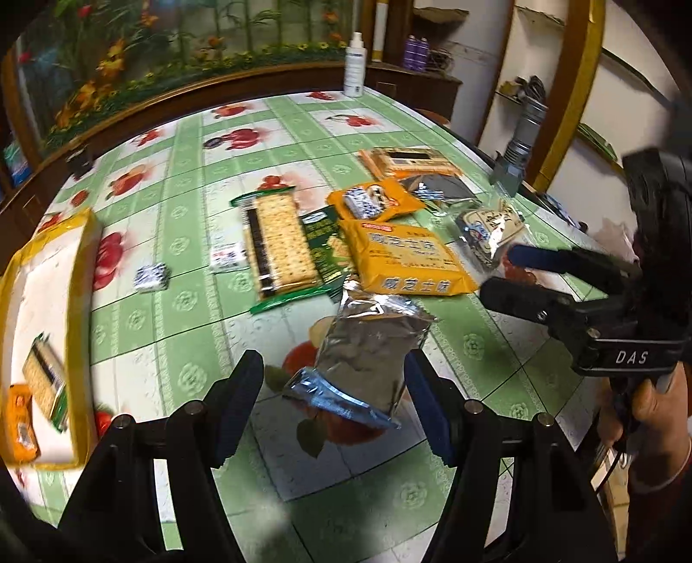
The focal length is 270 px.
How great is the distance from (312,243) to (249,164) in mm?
180

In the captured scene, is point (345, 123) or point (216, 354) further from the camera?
point (345, 123)

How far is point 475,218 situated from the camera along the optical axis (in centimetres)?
21.4

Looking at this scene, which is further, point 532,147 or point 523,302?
point 532,147

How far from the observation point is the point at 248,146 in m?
0.351

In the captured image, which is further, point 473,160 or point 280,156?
point 473,160

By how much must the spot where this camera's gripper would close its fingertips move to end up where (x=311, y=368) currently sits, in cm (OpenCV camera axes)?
(-1.3, 1.5, 2.3)

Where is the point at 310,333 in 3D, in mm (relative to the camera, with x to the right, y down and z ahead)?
(-16, 34, 185)

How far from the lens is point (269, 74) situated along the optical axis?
0.921 m

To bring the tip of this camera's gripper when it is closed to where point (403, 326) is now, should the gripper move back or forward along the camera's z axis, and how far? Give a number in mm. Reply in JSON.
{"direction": "forward", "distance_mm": 32}

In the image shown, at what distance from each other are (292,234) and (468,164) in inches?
12.90

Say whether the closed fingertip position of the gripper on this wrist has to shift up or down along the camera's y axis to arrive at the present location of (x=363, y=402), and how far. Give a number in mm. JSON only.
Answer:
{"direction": "down", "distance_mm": 30}

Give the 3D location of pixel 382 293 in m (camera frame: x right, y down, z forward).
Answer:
(0.033, 0.006, 0.177)

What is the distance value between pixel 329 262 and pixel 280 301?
0.167 feet

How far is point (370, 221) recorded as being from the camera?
21.2cm

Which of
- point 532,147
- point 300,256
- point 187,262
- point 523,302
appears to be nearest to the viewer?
point 523,302

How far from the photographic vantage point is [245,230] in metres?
0.201

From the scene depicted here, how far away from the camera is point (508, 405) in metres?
0.153

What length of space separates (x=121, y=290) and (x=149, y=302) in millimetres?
46

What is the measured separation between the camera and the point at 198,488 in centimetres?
4.2

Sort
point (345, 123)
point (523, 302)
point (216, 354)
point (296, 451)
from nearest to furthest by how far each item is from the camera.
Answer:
1. point (523, 302)
2. point (296, 451)
3. point (216, 354)
4. point (345, 123)

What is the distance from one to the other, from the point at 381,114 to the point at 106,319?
0.560 m

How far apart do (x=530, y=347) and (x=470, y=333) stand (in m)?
0.065

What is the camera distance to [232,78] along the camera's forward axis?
2.807 feet

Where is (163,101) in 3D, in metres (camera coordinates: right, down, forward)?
(-0.739, -0.797, 0.775)

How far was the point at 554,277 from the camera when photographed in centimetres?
22.6

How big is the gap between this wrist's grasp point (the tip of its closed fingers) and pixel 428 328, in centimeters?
6.8
